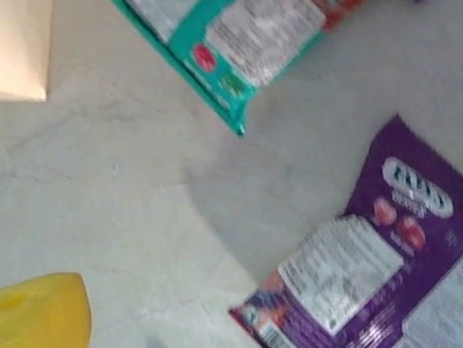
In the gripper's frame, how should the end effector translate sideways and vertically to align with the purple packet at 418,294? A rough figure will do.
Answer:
Right by 7 centimeters; down by 14 centimeters.
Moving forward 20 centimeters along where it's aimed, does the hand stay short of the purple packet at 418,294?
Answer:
No.
